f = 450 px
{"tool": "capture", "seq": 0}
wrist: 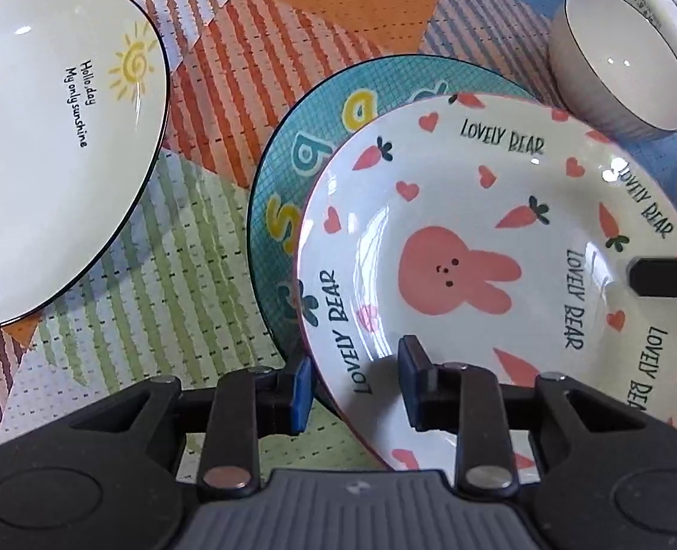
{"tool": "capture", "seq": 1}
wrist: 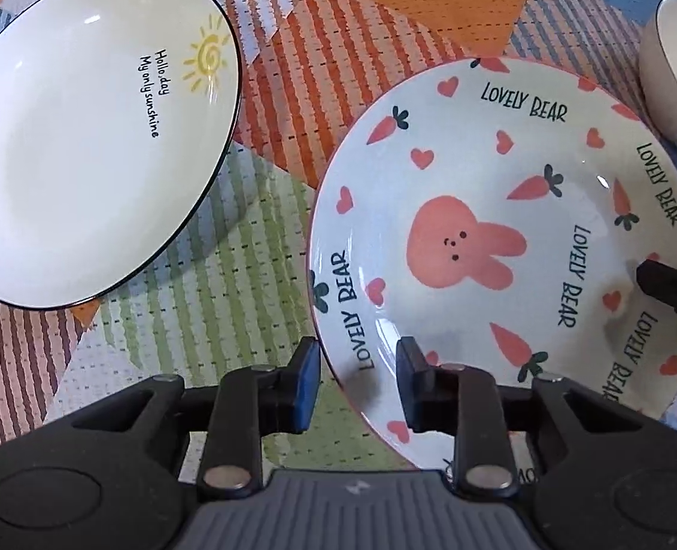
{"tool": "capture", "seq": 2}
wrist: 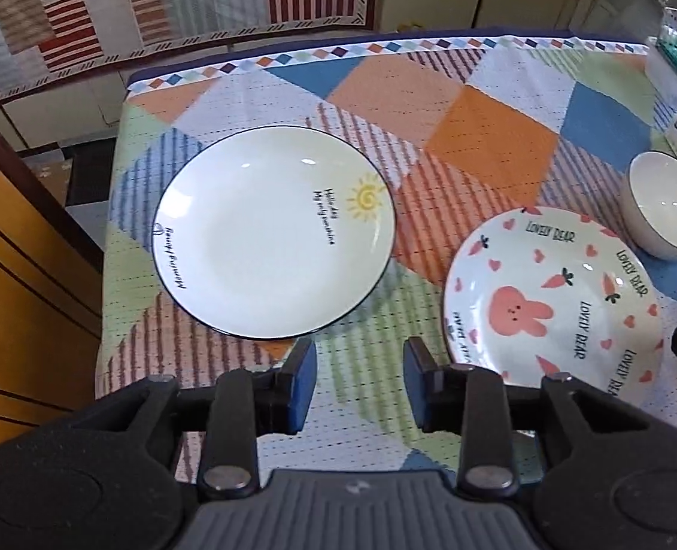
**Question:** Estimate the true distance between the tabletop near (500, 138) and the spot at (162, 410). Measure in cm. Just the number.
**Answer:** 44.7

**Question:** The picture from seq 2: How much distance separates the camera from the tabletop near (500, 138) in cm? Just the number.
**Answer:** 44.0

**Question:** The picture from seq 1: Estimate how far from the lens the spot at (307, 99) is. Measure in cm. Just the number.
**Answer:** 22.5

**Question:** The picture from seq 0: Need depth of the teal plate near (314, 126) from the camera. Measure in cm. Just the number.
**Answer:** 19.9

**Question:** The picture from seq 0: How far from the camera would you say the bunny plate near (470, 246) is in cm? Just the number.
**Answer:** 18.8

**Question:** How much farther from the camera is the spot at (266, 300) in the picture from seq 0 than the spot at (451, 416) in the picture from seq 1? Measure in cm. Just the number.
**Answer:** 7.6

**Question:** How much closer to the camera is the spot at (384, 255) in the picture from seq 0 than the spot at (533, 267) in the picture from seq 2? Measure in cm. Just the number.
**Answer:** 17.2

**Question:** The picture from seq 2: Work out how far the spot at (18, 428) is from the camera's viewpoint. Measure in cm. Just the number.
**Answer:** 38.4

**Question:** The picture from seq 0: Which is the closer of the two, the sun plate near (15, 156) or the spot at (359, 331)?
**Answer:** spot at (359, 331)

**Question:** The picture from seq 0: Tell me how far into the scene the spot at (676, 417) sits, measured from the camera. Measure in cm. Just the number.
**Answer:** 14.7

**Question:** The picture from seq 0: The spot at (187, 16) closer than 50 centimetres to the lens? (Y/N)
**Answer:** Y

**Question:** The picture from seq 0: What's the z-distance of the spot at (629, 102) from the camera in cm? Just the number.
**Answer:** 26.4

